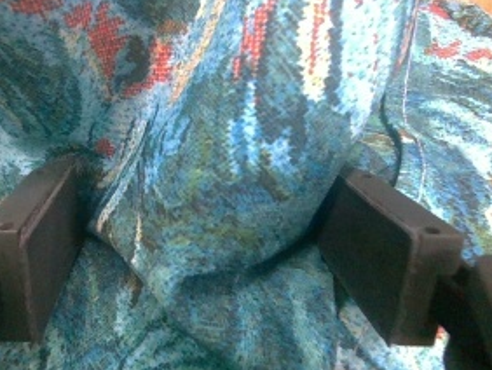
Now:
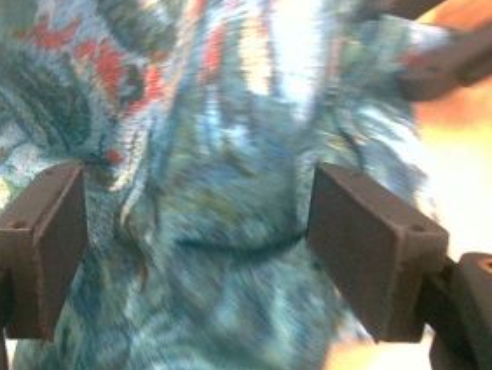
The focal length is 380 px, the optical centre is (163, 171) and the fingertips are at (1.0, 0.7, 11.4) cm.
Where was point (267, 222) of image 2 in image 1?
[283, 239]
